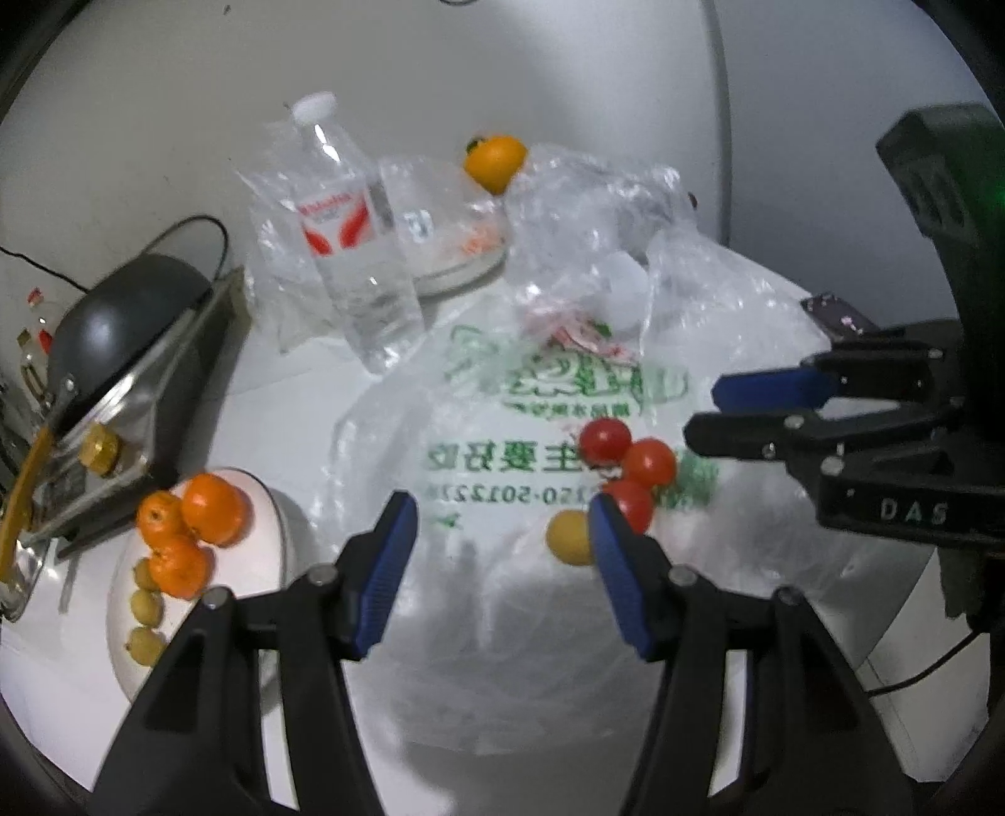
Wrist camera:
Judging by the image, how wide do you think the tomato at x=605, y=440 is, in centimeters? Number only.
2.8
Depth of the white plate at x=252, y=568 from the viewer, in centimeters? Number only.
17.6
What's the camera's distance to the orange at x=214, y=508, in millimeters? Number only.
174
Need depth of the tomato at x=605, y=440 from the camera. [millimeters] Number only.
191
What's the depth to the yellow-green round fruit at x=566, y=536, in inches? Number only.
6.2
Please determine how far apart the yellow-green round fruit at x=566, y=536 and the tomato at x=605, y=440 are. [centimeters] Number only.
5.7
